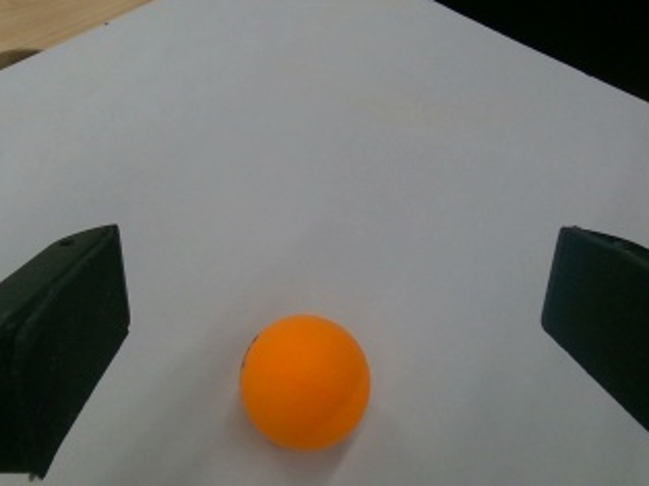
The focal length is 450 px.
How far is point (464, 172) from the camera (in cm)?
23.2
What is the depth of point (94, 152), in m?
0.205
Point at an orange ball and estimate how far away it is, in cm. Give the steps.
Position in the image: (304, 367)
Opposite edges: (304, 315), (304, 449)
Size in pixels = 449 - 315 = 134 px
Real size ≈ 3.9 cm
Depth = focal length · real size / size in pixels = 450 · 3.9 / 134 = 13.1 cm
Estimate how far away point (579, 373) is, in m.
0.178
